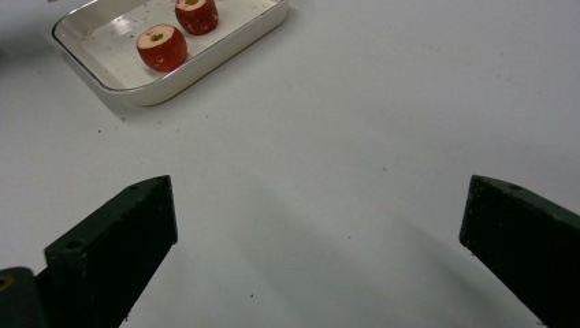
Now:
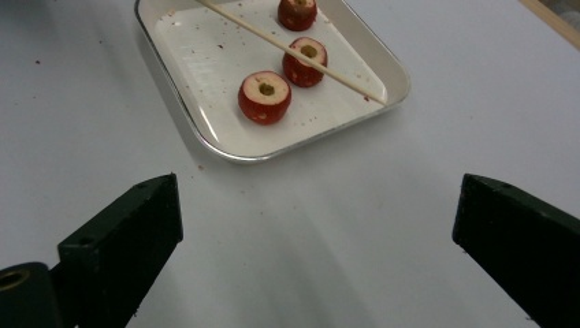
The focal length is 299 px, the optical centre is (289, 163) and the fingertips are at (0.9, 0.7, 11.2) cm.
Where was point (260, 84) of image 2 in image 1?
[151, 36]
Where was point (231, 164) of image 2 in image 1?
[148, 107]
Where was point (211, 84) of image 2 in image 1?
[125, 62]
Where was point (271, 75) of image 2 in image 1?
[159, 27]
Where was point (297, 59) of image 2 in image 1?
[182, 9]
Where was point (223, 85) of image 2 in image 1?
[135, 59]
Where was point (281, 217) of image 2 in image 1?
[195, 127]
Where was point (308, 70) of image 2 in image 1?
[194, 13]
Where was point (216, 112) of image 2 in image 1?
[131, 77]
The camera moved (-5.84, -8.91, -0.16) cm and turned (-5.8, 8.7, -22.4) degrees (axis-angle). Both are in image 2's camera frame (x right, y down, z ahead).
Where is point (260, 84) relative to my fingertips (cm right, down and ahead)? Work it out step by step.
Same point in image 1: (151, 36)
Lens distortion: small
With the camera's turn undone = (151, 36) rotated by (5.8, -8.7, 22.4) degrees = (158, -72)
Shift in y = -72 - 84 = -156 px
Pixels from centre = -72 - 163 = -235 px
Depth = (focal length × move down - pixels from centre × move ahead) / shift = (299 × (-8.91) - (-235) × (-0.16)) / (-156) = (-2664.09 - 37.6) / (-156) = -2701.69 / (-156) = 17.3 cm
Right of the camera = (x - centre x) × depth / focal length = (260 - 289) × 17.3 / 299 = -1.7 cm
Down from the camera = (y - centre y) × depth / focal length = (84 - 163) × 17.3 / 299 = -4.6 cm
Offset = (right, down, depth) - fingertips = (-1.7, -4.6, 17.3) - (0.9, 0.7, 11.2) = (-2.6, -5.3, 6.1) cm
Between the fingers? no
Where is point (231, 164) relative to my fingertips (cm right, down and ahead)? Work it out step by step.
Same point in image 1: (148, 107)
Lens distortion: small
With the camera's turn undone = (148, 107) rotated by (5.8, -8.7, 22.4) degrees = (126, 4)
Shift in y = 4 - 164 = -160 px
Pixels from centre = 4 - 163 = -159 px
Depth = (focal length × move down - pixels from centre × move ahead) / shift = (299 × (-8.91) - (-159) × (-0.16)) / (-160) = (-2664.09 - 25.44) / (-160) = -2689.53 / (-160) = 16.8 cm
Right of the camera = (x - centre x) × depth / focal length = (231 - 289) × 16.8 / 299 = -3.3 cm
Down from the camera = (y - centre y) × depth / focal length = (164 - 163) × 16.8 / 299 = 0.1 cm
Offset = (right, down, depth) - fingertips = (-3.3, 0.1, 16.8) - (0.9, 0.7, 11.2) = (-4.2, -0.6, 5.6) cm
Between the fingers? no
